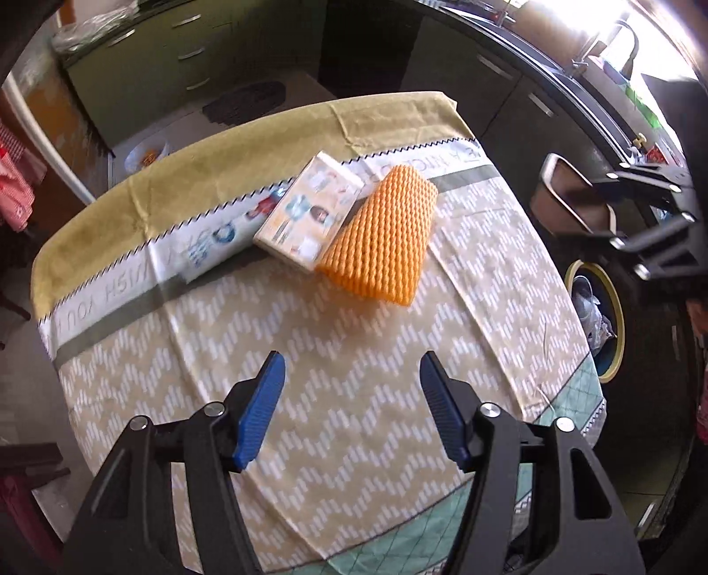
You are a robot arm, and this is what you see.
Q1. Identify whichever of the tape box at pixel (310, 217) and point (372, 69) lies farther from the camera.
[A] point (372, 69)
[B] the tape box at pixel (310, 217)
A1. A

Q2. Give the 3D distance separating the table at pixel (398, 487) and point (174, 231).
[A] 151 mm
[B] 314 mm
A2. B

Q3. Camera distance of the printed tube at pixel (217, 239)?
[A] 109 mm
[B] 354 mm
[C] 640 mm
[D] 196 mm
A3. D

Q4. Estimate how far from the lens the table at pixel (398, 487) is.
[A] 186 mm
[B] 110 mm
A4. A

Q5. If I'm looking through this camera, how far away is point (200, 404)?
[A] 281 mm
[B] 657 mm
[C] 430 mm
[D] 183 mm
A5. D

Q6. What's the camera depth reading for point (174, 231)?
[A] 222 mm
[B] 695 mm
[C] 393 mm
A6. A

